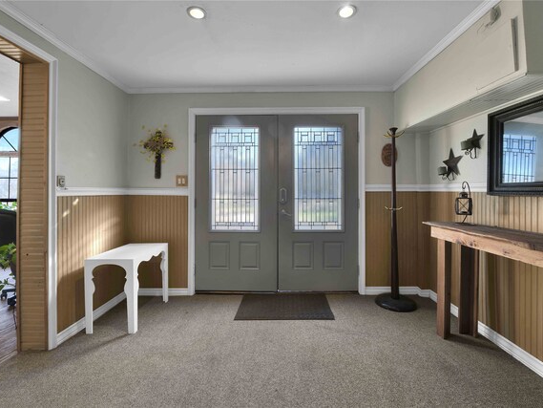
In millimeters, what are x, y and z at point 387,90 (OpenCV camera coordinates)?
(1375, -1339, 3183)

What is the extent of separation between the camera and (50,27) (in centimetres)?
210

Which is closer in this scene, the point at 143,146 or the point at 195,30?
the point at 195,30

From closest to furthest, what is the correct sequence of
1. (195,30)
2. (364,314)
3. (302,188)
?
(195,30), (364,314), (302,188)

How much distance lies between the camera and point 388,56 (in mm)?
2508

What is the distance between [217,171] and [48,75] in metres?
1.69

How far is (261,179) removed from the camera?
10.6 feet

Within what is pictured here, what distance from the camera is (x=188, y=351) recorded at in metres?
2.12

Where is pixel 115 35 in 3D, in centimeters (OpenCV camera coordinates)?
(-125, -136, 221)

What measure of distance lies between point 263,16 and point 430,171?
7.95ft

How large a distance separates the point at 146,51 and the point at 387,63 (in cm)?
226

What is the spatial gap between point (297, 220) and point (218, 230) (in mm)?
963

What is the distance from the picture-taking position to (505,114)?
2.01 meters

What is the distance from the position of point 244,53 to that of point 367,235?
234 centimetres

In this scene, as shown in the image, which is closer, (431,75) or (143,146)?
(431,75)

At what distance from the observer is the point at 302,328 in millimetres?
2456

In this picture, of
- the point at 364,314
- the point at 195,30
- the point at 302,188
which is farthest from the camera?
the point at 302,188

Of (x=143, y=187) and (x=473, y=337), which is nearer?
(x=473, y=337)

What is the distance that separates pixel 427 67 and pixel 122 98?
3.27 m

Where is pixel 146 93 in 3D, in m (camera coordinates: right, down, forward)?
(-1.50, -1.33, 3.30)

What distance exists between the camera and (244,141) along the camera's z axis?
10.7 ft

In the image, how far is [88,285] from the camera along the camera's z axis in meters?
2.37

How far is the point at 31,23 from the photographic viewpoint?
2.03 metres
